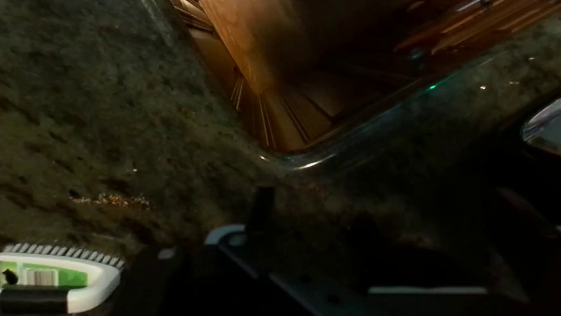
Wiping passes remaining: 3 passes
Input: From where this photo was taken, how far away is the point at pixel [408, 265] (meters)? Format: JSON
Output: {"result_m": 0.416}
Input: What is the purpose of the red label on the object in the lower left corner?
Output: The label is green, not red.
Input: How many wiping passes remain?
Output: 3 passes
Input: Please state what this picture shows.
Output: The picture shows a dark, mottled stone-like countertop with a white-bristled brush at the lower left and a small scattering of crumbs.
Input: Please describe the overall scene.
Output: The view looks down on a dark, mottled counter surface in dim light, with brown wooden surfaces visible beyond its rounded, glossy edge. A white brush with a green label lies at the lower left, near a small patch of crumbs. Dark gripper parts occupy the bottom of the view, and a shiny object is partly visible at the right edge.
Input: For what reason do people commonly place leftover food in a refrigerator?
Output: The cold temperature slows spoilage and keeps the food safe to eat for longer.
